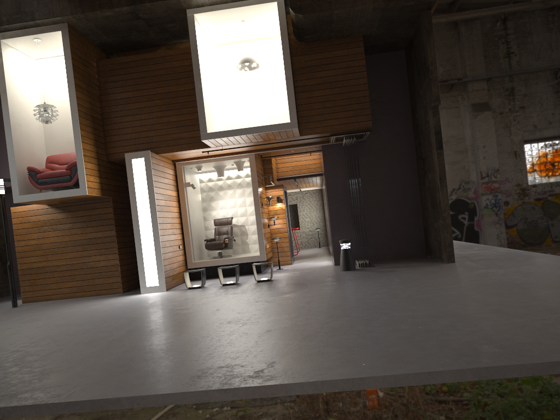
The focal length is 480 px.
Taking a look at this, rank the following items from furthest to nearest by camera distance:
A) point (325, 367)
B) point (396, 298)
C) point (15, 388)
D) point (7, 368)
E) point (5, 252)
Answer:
point (5, 252) → point (396, 298) → point (7, 368) → point (15, 388) → point (325, 367)

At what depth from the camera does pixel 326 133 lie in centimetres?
1067

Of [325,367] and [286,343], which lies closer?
[325,367]

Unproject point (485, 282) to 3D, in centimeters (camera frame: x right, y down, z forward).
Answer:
(299, 70, 706)

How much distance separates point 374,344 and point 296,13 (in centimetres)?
715

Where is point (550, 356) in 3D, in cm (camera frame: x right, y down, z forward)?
(196, 88, 351)

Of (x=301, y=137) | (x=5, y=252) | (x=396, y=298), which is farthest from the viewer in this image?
(x=5, y=252)

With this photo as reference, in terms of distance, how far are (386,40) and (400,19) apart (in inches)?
42.2

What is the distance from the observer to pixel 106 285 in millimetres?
11168

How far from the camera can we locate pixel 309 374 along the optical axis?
12.2ft

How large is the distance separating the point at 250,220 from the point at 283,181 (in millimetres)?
2233

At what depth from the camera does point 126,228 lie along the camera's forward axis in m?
11.8

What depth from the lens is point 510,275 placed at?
292 inches

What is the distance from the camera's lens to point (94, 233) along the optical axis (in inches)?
439

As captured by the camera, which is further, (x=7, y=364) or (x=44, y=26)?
(x=44, y=26)

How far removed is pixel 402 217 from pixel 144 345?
8.16 metres

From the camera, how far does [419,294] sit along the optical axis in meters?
6.67

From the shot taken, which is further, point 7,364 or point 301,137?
point 301,137

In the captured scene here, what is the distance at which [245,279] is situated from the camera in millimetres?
11172

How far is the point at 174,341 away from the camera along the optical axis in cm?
541

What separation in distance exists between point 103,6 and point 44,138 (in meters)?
3.46

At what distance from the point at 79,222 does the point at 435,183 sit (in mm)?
8008

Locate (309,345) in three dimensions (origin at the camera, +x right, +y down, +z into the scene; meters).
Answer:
(0.28, 1.05, 4.58)
